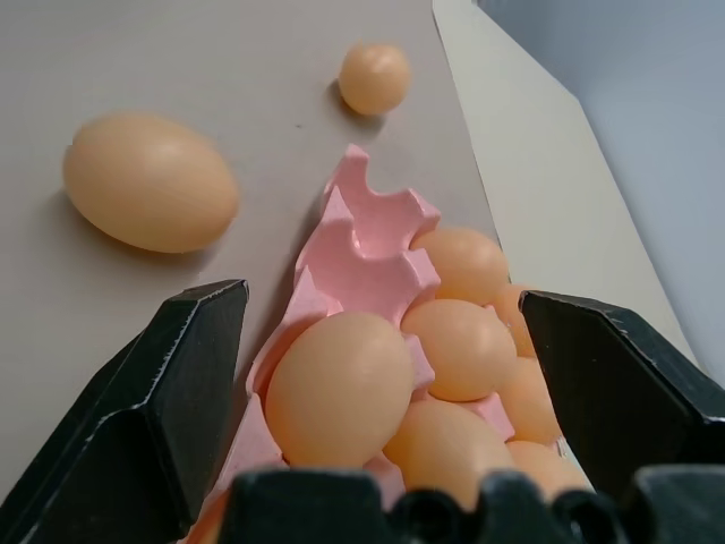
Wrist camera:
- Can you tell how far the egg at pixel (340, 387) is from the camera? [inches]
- 4.7 in.
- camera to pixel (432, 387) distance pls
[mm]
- 159 mm.
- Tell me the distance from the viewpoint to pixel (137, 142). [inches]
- 4.9 in.
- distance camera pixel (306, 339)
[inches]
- 5.0 in.
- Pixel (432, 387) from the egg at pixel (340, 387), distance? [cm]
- 5.2 cm.
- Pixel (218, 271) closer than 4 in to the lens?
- Nope.
